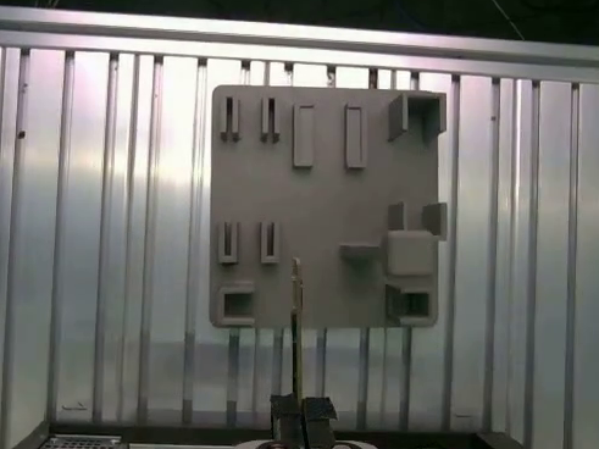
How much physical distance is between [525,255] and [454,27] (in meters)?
1.079

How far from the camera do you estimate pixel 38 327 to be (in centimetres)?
41.1

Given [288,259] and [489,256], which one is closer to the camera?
[288,259]

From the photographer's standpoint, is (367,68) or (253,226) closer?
(253,226)

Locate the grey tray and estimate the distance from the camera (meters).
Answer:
[327, 117], 0.444 meters

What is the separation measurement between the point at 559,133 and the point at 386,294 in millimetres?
232

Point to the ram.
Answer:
[297,300]

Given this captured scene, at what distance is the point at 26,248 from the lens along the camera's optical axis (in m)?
0.413

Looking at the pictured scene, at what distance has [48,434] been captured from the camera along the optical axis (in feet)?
1.306

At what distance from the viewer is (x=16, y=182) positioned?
41.6 cm

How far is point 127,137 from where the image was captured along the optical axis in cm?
42.9

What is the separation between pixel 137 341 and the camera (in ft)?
1.381

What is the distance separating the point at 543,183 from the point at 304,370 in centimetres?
28.8

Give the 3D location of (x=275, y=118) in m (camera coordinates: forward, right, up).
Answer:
(0.416, -0.021, 0.090)

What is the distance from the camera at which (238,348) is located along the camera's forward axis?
0.432 meters

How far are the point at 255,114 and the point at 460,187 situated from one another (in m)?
0.203

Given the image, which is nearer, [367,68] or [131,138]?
[131,138]

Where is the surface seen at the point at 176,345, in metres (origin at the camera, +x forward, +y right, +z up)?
(0.425, -0.110, -0.109)

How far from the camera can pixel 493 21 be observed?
1.376 m
